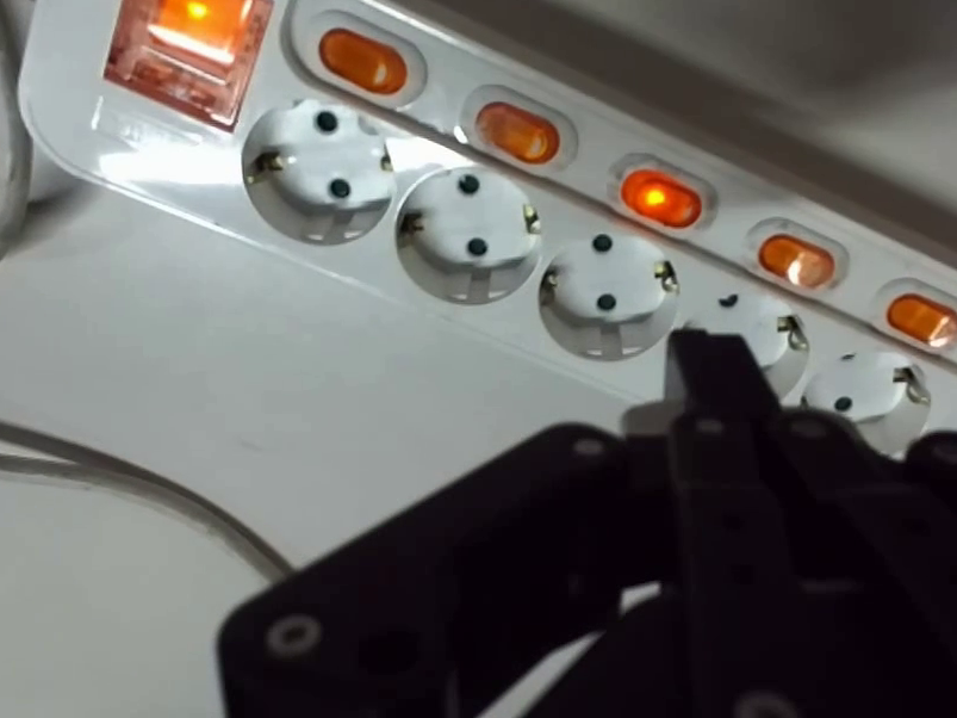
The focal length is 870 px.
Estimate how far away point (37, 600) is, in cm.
33.6
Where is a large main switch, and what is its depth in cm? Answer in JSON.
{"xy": [191, 33], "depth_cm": 21.2}
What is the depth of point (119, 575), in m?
0.33
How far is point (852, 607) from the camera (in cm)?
9.3
